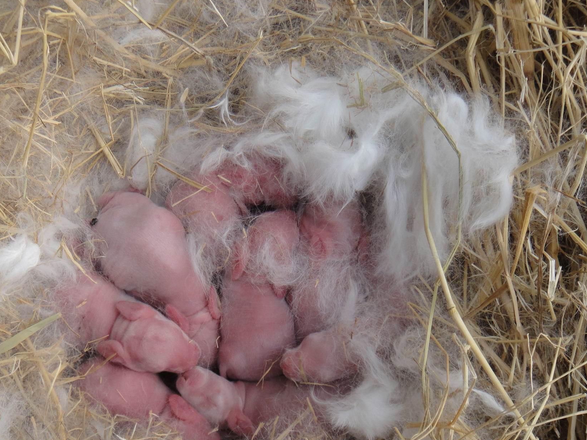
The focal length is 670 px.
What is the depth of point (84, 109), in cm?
32.0
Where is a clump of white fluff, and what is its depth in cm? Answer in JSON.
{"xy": [389, 156], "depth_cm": 30.0}
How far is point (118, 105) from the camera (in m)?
0.325
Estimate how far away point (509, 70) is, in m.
0.287
